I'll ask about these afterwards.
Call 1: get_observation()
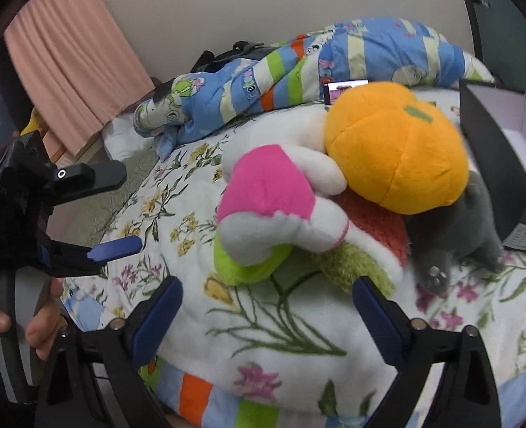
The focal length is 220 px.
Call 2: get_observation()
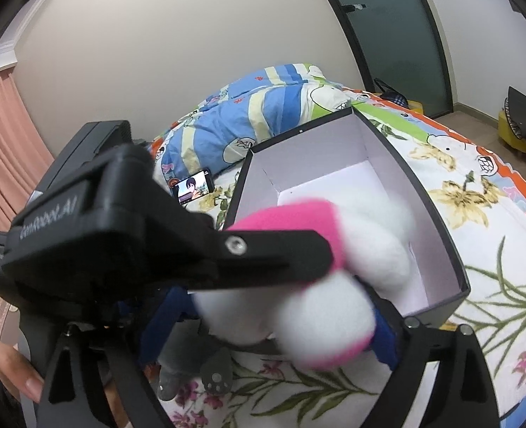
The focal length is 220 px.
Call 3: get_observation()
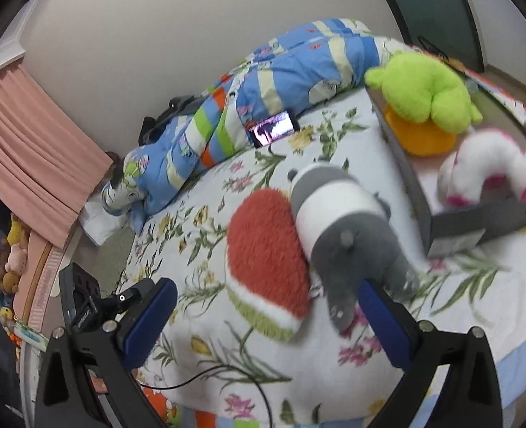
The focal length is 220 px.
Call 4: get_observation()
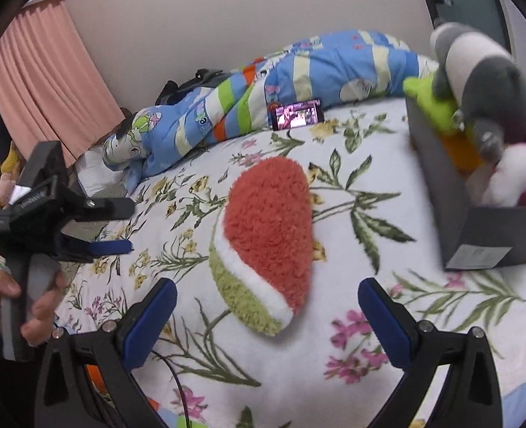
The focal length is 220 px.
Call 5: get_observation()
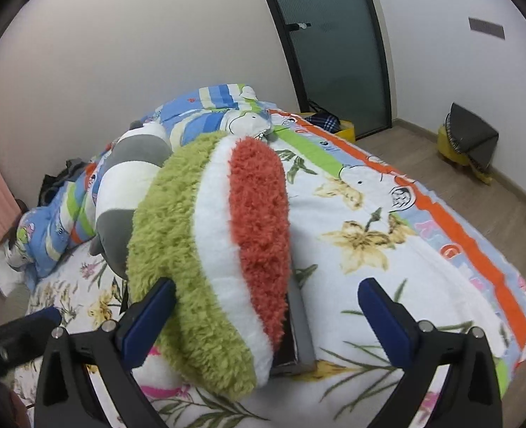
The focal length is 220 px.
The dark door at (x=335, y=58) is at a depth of 1120 millimetres.
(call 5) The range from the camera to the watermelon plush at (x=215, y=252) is 106 millimetres.
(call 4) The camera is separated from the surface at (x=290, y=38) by 883 millimetres.
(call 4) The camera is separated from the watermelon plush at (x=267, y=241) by 202 millimetres.
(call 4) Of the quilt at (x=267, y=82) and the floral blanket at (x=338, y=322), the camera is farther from the quilt.
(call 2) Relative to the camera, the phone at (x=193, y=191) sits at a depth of 645 millimetres.
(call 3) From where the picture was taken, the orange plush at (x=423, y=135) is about 179 millimetres away.
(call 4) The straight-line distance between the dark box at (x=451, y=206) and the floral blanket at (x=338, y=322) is 176 millimetres.
